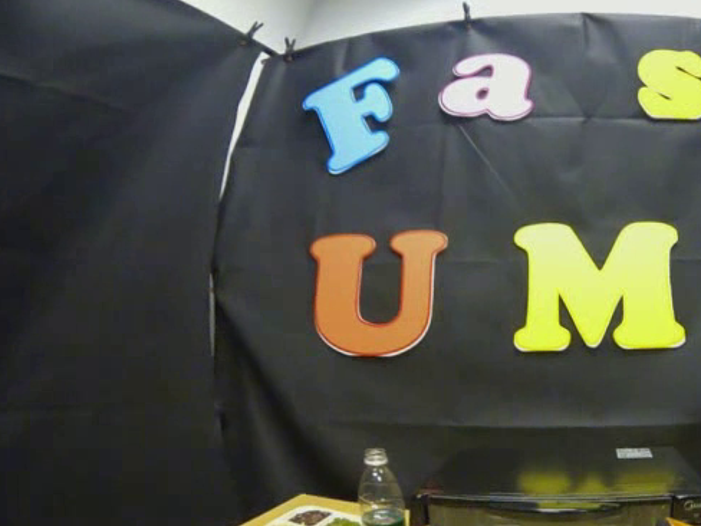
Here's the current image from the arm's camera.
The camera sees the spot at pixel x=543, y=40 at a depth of 102 cm.
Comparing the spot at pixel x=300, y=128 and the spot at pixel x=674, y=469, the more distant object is the spot at pixel x=300, y=128.
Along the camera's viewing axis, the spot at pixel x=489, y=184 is 97 cm out.
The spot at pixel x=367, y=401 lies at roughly 94 cm from the camera.
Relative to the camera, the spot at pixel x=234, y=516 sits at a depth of 98 cm.
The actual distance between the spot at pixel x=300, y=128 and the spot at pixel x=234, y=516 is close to 112 cm.
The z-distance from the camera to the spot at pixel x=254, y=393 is 106 cm.
